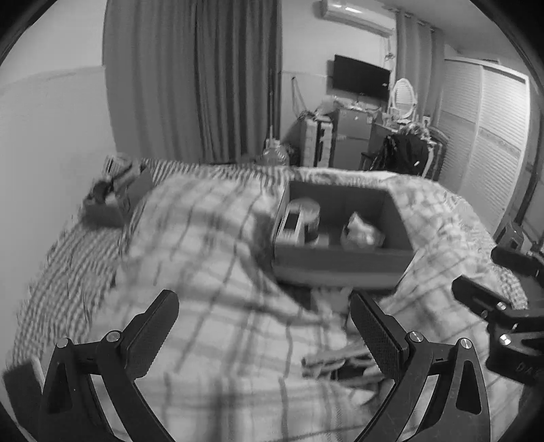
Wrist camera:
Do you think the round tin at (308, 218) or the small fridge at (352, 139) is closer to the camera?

The round tin.

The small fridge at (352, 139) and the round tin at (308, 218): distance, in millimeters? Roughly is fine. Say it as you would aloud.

One thousand nine hundred fifty-five millimetres.

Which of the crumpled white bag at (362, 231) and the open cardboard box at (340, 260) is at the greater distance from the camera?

The crumpled white bag.

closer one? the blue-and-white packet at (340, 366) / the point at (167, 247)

The blue-and-white packet at (340, 366).

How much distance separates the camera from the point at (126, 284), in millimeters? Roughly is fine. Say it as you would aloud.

Two hundred seventy-three millimetres.

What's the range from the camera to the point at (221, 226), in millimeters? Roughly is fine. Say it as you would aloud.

Three hundred sixty-nine millimetres.

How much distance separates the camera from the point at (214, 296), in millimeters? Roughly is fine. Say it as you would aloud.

Two hundred forty-five millimetres.

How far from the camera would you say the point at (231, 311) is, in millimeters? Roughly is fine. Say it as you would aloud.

Two hundred thirty-six millimetres.

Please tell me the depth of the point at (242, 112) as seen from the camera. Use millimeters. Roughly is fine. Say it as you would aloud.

Two thousand eighty-four millimetres.

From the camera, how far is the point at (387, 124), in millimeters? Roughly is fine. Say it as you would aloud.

One thousand eight hundred thirty-eight millimetres.

